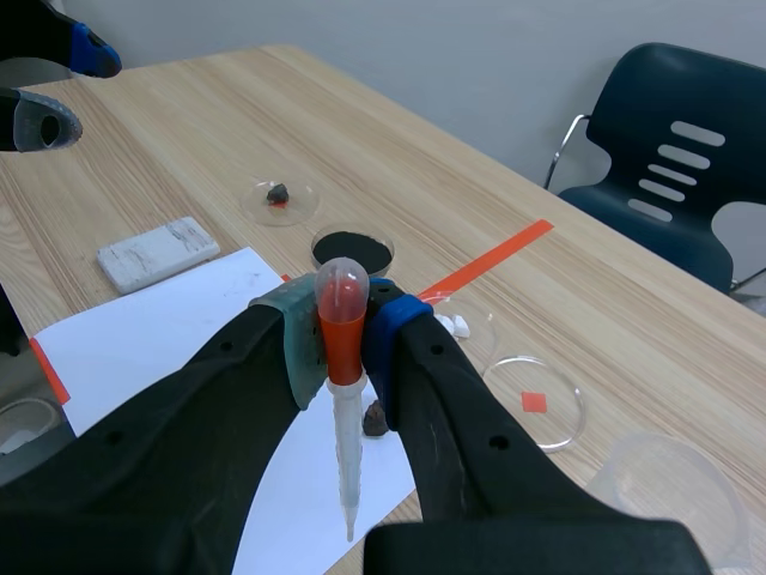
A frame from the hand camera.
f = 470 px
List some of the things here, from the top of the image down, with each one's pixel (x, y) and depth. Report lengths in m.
- dark blue chair: [682, 131], 1.035 m
- dark rock: [278, 194], 0.557 m
- clear petri dish: [303, 203], 0.574 m
- clear petri dish: [365, 243], 0.530 m
- white stone: [461, 330], 0.447 m
- clear petri dish: [480, 347], 0.446 m
- white paper sheet: [105, 355], 0.392 m
- clear petri dish: [549, 407], 0.408 m
- dark rock: [374, 421], 0.367 m
- clear petri dish: [648, 474], 0.313 m

